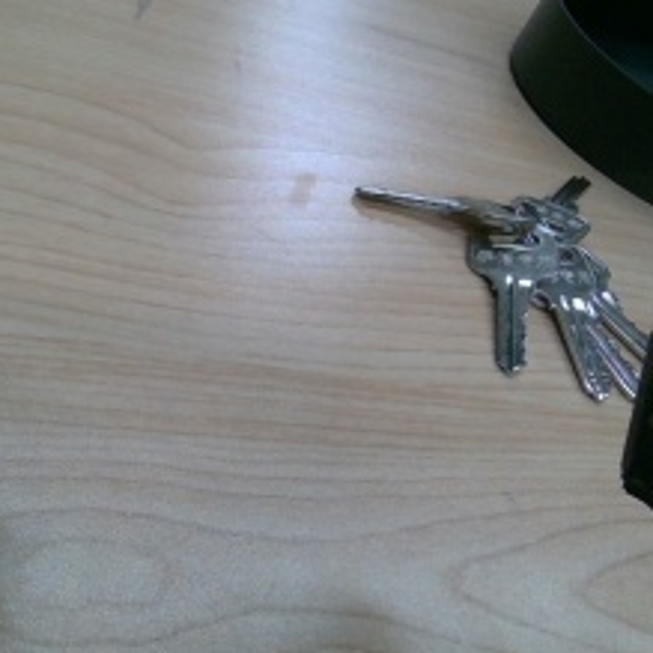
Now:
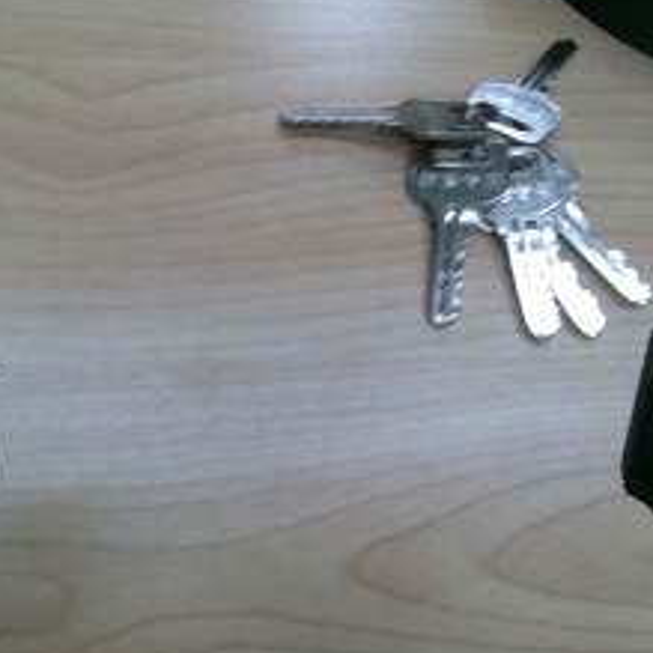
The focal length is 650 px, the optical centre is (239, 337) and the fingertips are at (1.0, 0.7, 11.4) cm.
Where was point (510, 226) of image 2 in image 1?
[559, 302]
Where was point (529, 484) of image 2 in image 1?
[608, 523]
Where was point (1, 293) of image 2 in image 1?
[105, 284]
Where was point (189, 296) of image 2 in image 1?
[282, 315]
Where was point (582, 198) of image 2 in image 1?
[614, 292]
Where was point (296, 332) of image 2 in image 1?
[381, 360]
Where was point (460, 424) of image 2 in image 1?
[539, 462]
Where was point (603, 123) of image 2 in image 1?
[619, 242]
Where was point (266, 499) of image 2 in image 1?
[362, 505]
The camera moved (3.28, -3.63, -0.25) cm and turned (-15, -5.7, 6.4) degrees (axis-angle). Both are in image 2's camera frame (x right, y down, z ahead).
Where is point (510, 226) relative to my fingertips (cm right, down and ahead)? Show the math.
Match in image 1: (559, 302)
Lens distortion: small
Without the rotation = (559, 302) rotated by (15, 5.7, -6.4) degrees = (650, 73)
Parallax in y = 73 − 226 = -153 px
Pixels from centre = 73 − 337 = -264 px
Depth = (focal length × move down − pixels from centre × move ahead) ÷ parallax = (650 × (-3.63) − (-264) × (-0.25)) ÷ (-153) = (-2359.5 − 66) ÷ (-153) = -2425.5 ÷ (-153) = 15.9 cm
Right of the camera = (x − centre x) × depth ÷ focal length = (510 − 239) × 15.9 ÷ 650 = 6.6 cm
Down from the camera = (y − centre y) × depth ÷ focal length = (226 − 337) × 15.9 ÷ 650 = -2.7 cm
Offset = (right, down, depth) − fingertips = (6.6, -2.7, 15.9) − (1.0, 0.7, 11.4) = (5.6, -3.4, 4.5) cm
Between the fingers? no
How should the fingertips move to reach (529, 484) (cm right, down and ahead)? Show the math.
Match in image 1: (608, 523)
Lens distortion: small
Without the rotation = (608, 523) rotated by (15, 5.7, -6.4) degrees = (695, 308)
Parallax in y = 308 − 484 = -176 px
Pixels from centre = 308 − 337 = -29 px
Depth = (focal length × move down − pixels from centre × move ahead) ÷ parallax = (650 × (-3.63) − (-29) × (-0.25)) ÷ (-176) = (-2359.5 − 7.25) ÷ (-176) = -2366.75 ÷ (-176) = 13.4 cm
Right of the camera = (x − centre x) × depth ÷ focal length = (529 − 239) × 13.4 ÷ 650 = 6.0 cm
Down from the camera = (y − centre y) × depth ÷ focal length = (484 − 337) × 13.4 ÷ 650 = 3.0 cm
Offset = (right, down, depth) − fingertips = (6.0, 3.0, 13.4) − (1.0, 0.7, 11.4) = (5.0, 2.3, 2.0) cm
Between the fingers? no
